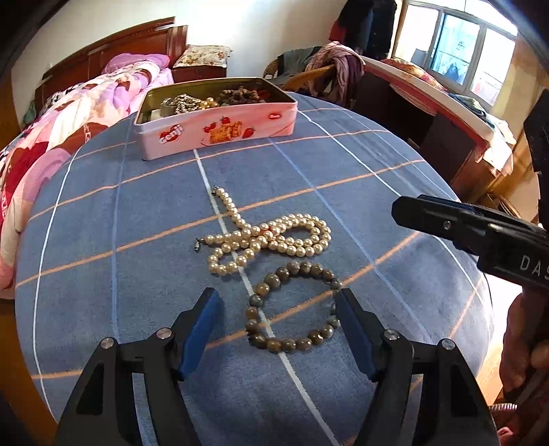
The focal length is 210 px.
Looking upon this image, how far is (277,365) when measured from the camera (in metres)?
0.10

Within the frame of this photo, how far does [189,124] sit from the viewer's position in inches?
7.47

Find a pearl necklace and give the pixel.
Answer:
(264, 238)

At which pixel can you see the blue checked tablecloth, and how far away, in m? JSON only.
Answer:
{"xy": [120, 223], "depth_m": 0.144}

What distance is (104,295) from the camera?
0.10 meters

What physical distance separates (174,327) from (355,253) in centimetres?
13.3

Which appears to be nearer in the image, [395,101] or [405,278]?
[405,278]

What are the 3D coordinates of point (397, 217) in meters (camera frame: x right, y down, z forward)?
(0.072, -0.011, 0.112)

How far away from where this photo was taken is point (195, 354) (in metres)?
0.07

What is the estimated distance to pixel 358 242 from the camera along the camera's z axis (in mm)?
161

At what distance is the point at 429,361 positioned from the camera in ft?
0.18

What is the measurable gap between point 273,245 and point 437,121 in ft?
4.04

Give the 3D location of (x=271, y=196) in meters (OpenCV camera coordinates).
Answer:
(-0.004, -0.035, 0.181)

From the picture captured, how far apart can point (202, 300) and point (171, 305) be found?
0.105 feet

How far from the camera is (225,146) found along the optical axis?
0.23 m

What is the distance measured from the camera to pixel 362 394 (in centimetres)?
8.9

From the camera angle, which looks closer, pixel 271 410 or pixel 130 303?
pixel 271 410

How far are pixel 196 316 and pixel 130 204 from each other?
0.14m

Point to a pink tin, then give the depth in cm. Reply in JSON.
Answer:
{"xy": [220, 129], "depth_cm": 21.1}

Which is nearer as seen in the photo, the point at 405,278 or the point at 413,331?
the point at 413,331
